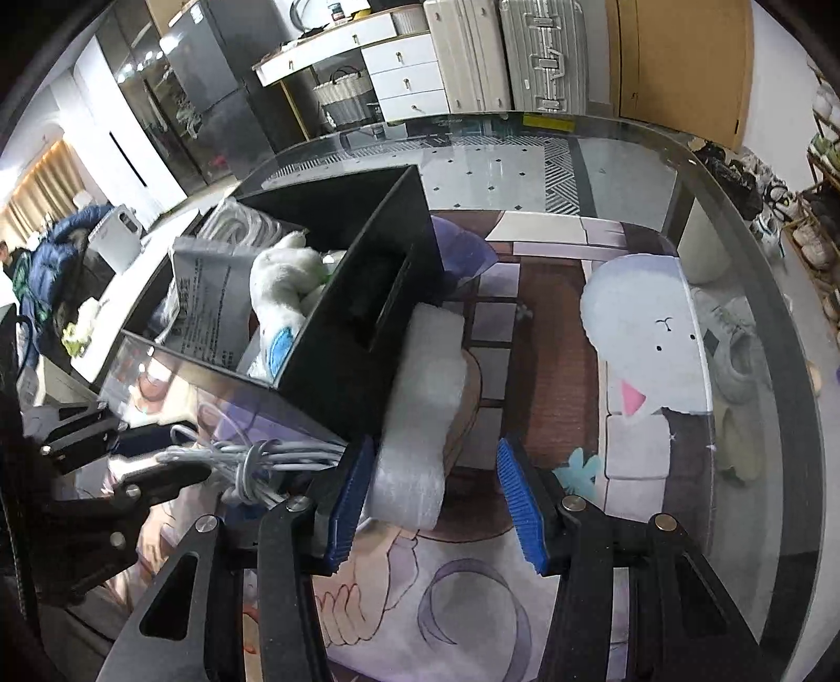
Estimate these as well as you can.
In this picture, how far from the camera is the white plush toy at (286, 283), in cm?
12.4 cm
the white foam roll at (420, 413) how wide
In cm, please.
2.5 cm
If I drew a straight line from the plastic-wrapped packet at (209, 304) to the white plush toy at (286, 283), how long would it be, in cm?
6.9 cm
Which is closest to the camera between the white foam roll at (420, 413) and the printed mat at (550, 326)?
The white foam roll
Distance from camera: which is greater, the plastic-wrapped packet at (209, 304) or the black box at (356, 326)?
The plastic-wrapped packet
